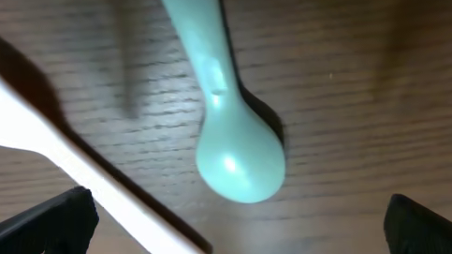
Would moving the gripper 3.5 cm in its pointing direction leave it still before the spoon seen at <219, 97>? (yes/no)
no
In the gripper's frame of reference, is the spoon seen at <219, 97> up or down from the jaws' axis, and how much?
up 3.0 cm
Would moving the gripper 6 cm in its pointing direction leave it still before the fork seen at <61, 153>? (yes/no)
no
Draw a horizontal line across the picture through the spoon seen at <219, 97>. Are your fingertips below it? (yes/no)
yes
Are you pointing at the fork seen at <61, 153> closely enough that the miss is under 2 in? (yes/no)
no
